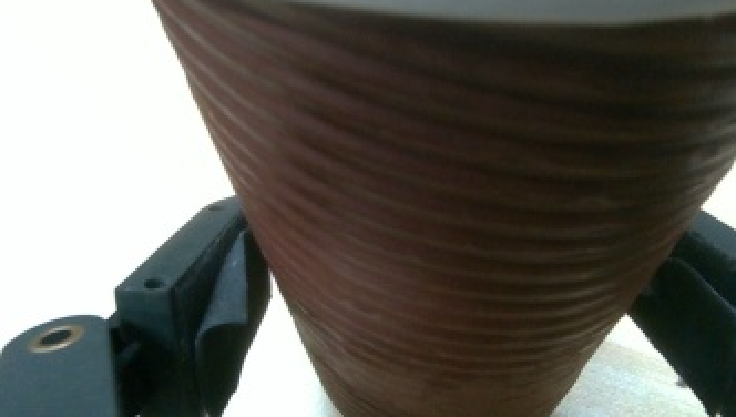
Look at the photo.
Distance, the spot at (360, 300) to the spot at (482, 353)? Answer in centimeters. Approximately 1.8 centimeters.
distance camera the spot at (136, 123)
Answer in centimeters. 22.1 centimeters or so.
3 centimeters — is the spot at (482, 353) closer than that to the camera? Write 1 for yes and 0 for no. 0
